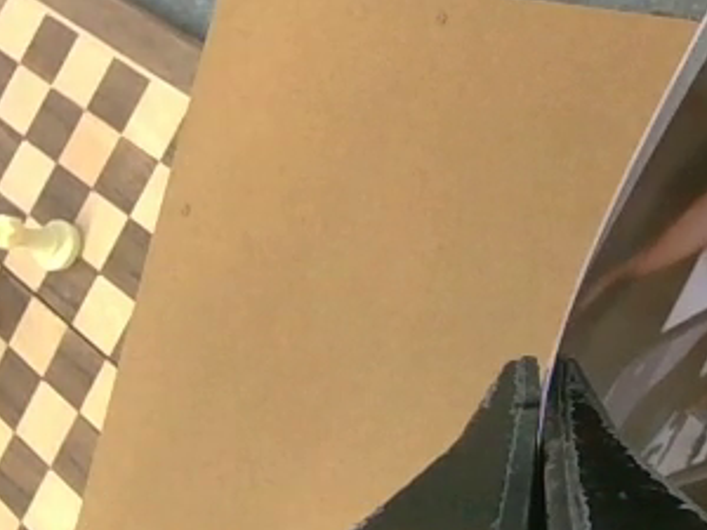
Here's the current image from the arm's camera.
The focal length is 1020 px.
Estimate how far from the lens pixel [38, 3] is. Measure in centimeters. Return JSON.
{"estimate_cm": 57.0}
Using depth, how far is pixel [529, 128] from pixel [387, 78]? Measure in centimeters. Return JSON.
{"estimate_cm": 6.7}
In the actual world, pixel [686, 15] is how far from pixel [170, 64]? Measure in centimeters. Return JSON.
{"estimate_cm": 24.8}
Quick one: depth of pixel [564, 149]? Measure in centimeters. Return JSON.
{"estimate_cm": 38.8}
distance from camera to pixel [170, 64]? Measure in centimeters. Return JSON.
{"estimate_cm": 50.9}
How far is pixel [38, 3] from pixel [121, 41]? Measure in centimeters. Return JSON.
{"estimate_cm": 6.9}
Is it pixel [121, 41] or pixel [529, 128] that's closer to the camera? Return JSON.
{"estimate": "pixel [529, 128]"}
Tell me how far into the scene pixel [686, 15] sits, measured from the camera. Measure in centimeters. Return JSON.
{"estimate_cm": 38.6}
